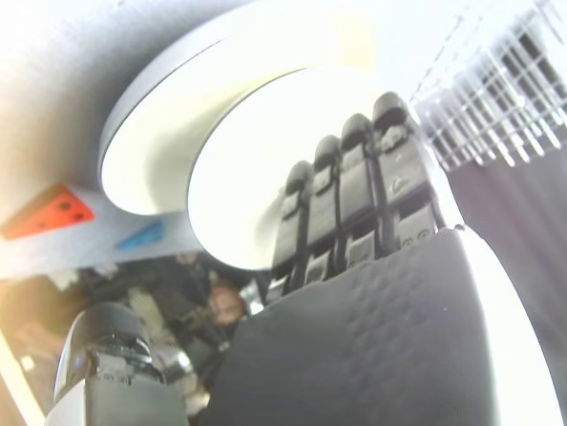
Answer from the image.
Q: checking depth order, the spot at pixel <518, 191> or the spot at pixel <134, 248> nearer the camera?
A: The spot at pixel <134, 248>
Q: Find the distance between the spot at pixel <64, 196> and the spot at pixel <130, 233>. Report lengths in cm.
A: 13.4 cm
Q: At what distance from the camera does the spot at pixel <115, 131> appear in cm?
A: 13.3 cm
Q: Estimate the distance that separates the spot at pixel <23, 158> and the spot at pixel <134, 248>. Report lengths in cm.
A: 21.9 cm
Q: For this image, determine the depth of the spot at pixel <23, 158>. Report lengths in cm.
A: 16.3 cm
